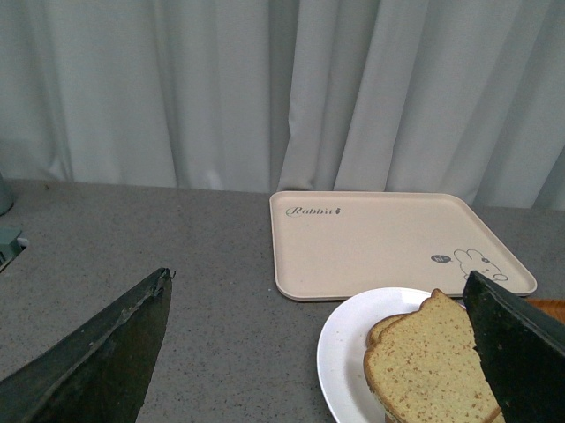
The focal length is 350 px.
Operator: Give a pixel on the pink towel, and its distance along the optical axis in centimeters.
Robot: This photo doesn't show any pink towel.
Operator: Guess how far the surface at <532, 343> is from the lens. Answer in centimeters. Tell me briefly.
Robot: Around 7.3 centimetres.
Operator: Locate the white plate with one point.
Robot: <340, 353>
Operator: How far do you reckon the grey speckled table at pixel <195, 265> is from the surface at <448, 220> (centimeters)? Tell me briefly.
Robot: Best guess: 46.3 centimetres.
